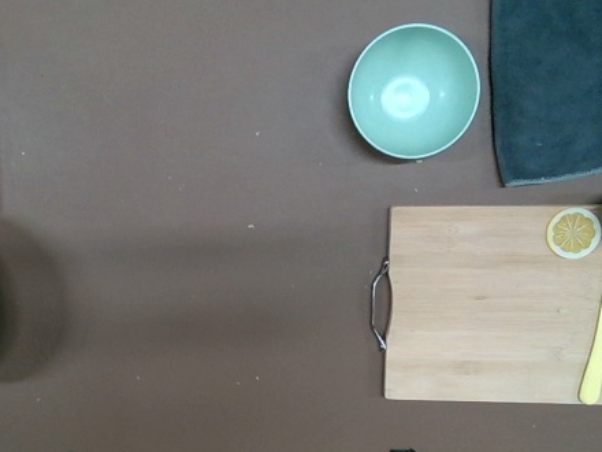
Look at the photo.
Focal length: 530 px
I'd like to know the width of the green bowl. I need it in meters. No need to be exact. Format: JSON
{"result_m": 0.13}
